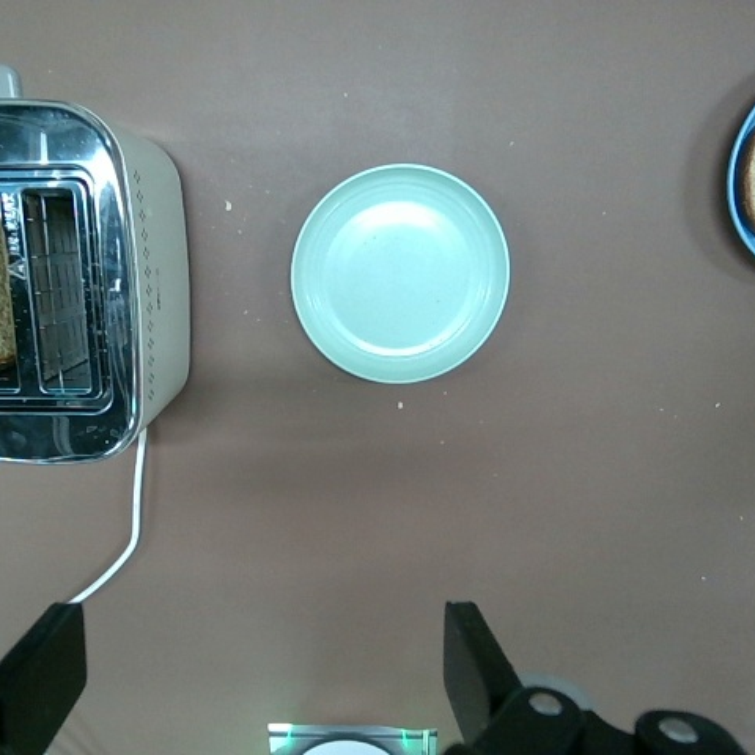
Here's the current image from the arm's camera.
[request] From the wrist camera's view, if the gripper slides left, is it moving toward or away from the toaster? Answer in JSON.
[reply] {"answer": "toward"}
[request] Which edge of the photo, right or left, is the toaster nearer to? Answer in JSON.
[reply] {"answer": "left"}
